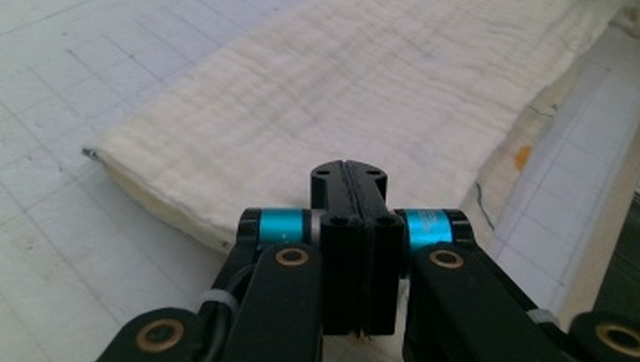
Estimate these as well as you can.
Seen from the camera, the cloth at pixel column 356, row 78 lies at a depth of 21 centimetres.
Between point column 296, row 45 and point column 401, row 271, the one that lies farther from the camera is point column 296, row 45.
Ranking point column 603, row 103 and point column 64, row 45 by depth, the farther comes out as point column 603, row 103.
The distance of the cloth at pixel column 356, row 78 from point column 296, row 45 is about 4 centimetres.
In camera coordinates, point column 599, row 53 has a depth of 25 centimetres.
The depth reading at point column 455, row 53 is 23 centimetres.
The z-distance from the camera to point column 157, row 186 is 15 centimetres.
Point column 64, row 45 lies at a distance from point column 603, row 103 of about 29 centimetres.
